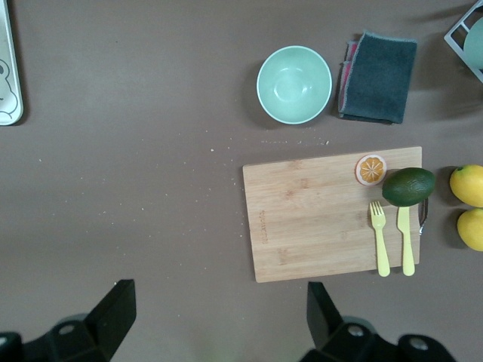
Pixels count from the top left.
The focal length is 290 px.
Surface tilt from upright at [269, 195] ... 89 degrees
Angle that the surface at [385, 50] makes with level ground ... 4 degrees
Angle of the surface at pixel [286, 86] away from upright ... 86 degrees
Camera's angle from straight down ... 12 degrees
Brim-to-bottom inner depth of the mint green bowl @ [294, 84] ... 1.6 inches
